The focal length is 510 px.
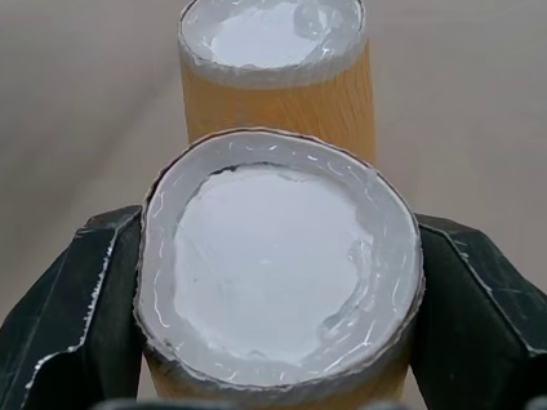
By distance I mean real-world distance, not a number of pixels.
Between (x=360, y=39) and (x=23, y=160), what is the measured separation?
0.184 m

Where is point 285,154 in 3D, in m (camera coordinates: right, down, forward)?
(0.002, -0.010, 0.101)

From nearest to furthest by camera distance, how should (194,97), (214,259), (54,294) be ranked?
(54,294) → (214,259) → (194,97)

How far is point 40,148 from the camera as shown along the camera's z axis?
25.2cm

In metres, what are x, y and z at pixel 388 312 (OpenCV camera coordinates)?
(0.017, 0.016, 0.078)

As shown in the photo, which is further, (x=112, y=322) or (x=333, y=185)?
(x=333, y=185)

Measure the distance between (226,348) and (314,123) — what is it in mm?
91

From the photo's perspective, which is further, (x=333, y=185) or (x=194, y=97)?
(x=194, y=97)

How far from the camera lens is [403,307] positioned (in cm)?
7.9

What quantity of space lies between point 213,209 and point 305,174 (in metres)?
0.019

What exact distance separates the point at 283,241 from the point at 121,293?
1.14 inches

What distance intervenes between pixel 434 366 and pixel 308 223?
0.031 m

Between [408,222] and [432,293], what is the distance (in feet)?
0.041

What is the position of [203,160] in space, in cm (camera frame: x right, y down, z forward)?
(-1.4, -0.9, 10.0)

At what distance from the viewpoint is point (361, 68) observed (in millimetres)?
157

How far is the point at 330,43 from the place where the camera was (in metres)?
0.141

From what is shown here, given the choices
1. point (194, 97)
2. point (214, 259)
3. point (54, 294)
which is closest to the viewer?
point (54, 294)

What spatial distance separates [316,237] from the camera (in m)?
0.090

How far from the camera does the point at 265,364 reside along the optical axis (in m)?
0.072

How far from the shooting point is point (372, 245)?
8.7cm

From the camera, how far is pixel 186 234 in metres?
0.091

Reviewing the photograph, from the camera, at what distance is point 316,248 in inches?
3.47

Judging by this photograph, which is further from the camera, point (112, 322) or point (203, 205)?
point (203, 205)
